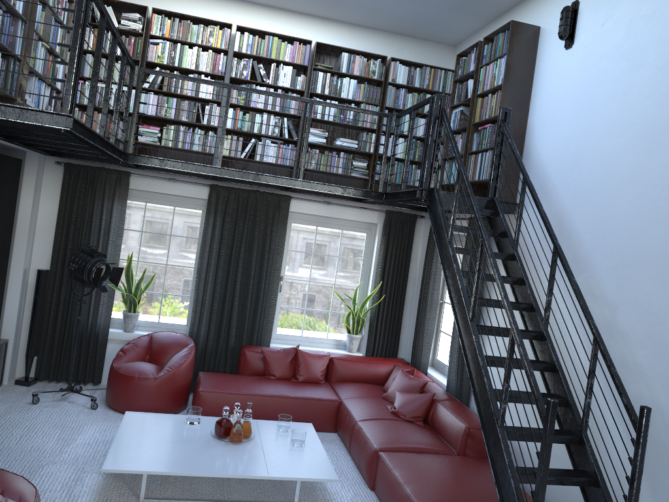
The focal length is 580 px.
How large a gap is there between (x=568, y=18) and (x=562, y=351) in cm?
266

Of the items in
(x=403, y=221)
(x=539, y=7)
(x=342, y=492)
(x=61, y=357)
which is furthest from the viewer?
(x=403, y=221)

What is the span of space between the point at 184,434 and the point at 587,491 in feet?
9.91

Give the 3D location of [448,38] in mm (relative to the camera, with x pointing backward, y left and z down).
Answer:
(-6959, -1370, -2277)

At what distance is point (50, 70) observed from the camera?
205 inches

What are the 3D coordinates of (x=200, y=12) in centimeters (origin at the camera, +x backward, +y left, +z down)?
(-657, 152, -245)

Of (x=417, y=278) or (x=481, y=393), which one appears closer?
(x=481, y=393)

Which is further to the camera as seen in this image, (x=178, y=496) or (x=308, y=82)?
(x=308, y=82)

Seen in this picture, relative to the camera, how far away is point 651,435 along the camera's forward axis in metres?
3.39

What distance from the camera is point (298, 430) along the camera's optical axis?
489 cm

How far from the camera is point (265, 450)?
4.62 metres

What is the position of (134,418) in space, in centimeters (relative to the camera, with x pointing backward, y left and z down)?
(-492, 170, 162)

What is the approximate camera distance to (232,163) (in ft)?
21.9

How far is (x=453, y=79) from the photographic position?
6948mm

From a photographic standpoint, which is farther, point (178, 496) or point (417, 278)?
point (417, 278)

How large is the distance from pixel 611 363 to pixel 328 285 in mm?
4092

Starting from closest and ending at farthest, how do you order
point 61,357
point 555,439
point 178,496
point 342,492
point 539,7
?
point 555,439
point 178,496
point 342,492
point 539,7
point 61,357

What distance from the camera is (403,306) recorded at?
23.2 ft

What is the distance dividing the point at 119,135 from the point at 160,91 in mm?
648

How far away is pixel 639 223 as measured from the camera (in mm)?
3717

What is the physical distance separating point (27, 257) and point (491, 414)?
499cm

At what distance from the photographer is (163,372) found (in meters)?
5.73

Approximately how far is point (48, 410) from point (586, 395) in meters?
4.71
